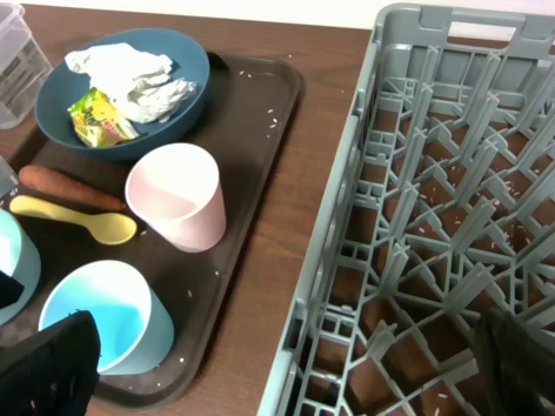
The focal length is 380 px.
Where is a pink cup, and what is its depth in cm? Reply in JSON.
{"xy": [173, 188], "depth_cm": 34.7}
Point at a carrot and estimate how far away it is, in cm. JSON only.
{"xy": [40, 179], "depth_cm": 39.8}
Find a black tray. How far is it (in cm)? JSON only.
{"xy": [254, 85], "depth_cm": 47.9}
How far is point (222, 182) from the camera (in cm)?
40.4
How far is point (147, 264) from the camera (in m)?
0.36
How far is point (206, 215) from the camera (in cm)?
30.8
